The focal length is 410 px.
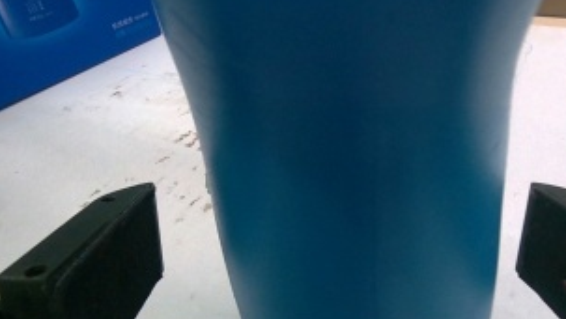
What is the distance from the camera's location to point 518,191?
7.69 inches

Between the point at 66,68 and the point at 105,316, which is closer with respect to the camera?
the point at 105,316

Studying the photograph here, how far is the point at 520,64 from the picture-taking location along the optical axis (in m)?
0.304

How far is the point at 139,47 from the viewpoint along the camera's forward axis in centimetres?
46.0

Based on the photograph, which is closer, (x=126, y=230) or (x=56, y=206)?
(x=126, y=230)

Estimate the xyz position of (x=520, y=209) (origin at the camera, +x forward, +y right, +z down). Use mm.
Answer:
(185, 113, 24)

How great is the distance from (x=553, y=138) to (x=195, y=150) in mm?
217

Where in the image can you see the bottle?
(355, 161)

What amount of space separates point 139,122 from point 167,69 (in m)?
0.099

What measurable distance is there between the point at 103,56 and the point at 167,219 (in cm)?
28.4

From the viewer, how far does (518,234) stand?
0.174m

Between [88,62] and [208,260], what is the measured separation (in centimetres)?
31.8

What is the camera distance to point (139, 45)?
46.4 cm

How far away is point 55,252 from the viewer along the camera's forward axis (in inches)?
2.64

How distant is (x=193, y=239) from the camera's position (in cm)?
20.1

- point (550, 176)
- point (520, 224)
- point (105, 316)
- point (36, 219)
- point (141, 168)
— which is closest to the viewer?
point (105, 316)

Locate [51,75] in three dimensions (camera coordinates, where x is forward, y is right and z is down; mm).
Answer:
(393, -217, -79)

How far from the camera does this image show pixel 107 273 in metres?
0.073
